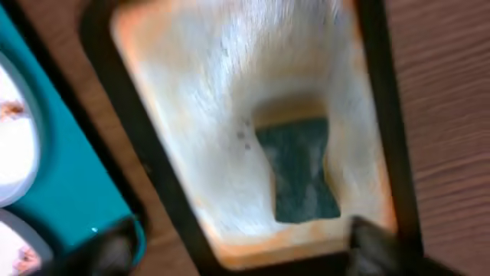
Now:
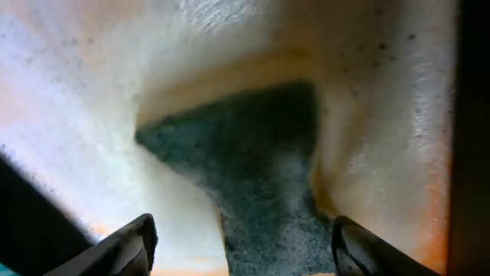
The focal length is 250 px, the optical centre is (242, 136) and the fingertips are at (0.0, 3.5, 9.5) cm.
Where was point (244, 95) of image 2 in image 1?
[297, 120]
